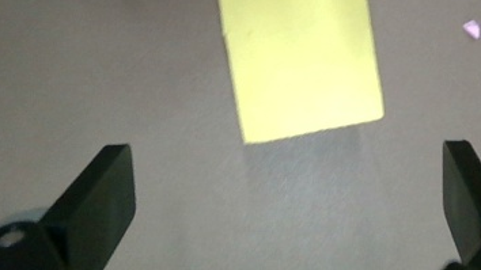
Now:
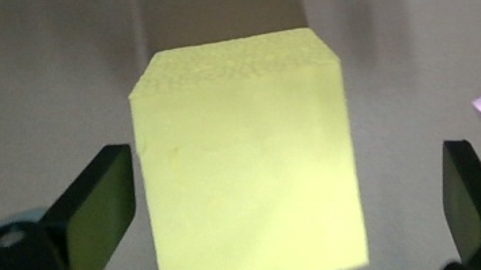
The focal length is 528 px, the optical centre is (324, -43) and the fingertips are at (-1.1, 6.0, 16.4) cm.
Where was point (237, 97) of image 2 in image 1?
out of view
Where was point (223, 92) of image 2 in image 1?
out of view
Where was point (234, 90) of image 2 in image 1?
out of view
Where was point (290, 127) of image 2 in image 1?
[329, 20]
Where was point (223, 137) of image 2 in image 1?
[282, 25]
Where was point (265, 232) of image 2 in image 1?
[312, 92]
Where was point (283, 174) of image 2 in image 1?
[324, 51]
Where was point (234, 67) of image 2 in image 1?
out of view
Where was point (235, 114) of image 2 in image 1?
[291, 9]
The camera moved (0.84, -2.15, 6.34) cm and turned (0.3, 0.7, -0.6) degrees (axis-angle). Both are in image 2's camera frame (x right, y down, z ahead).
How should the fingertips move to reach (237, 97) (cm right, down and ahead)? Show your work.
Match in image 1: out of view, so can't triangulate
Depth ≈ 14.5 cm
Right of the camera = (x - centre x) * depth / focal length = (237 - 324) * 14.5 / 528 = -2.4 cm
Down from the camera = (y - centre y) * depth / focal length = (97 - (-43)) * 14.5 / 528 = 3.8 cm
From the fingertips = (right, down, depth) - fingertips = (-2.4, 3.8, 14.5) - (-1.1, 6.0, 16.4) = (-1.3, -2.2, -1.9) cm
Would closing now pinch that exact spot? no
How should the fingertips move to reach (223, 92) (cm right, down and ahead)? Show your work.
Match in image 1: out of view, so can't triangulate
Depth ≈ 14.4 cm
Right of the camera = (x - centre x) * depth / focal length = (223 - 324) * 14.4 / 528 = -2.8 cm
Down from the camera = (y - centre y) * depth / focal length = (92 - (-43)) * 14.4 / 528 = 3.7 cm
From the fingertips = (right, down, depth) - fingertips = (-2.8, 3.7, 14.4) - (-1.1, 6.0, 16.4) = (-1.7, -2.3, -2.0) cm
Would closing now pinch that exact spot? no
